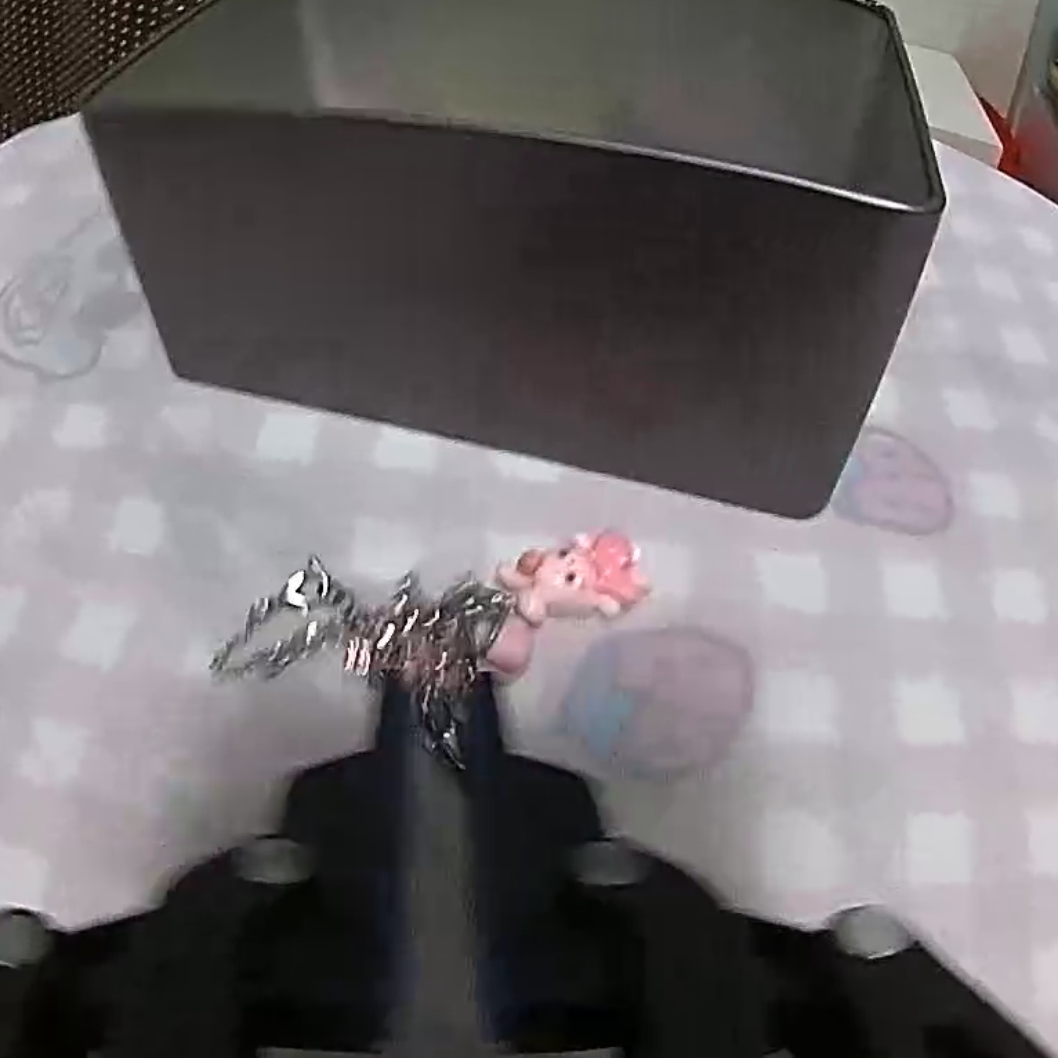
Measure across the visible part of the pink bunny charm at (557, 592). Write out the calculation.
Real size ≈ 2.6 cm
Endpoints: (503, 626), (632, 546)
Apparent size = √((632 - 503)² + (626 - 546)²) = 152 px
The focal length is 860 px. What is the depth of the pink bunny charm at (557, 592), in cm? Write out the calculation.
Distance from the camera = focal length × real size / apparent size = 860 × 2.6 / 152 = 14.7 cm
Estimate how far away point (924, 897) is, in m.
0.104
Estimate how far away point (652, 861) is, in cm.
7.9
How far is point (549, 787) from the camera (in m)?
0.095
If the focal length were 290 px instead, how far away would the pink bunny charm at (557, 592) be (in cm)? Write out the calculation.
Distance from the camera = focal length × real size / apparent size = 290 × 2.6 / 152 = 5.0 cm
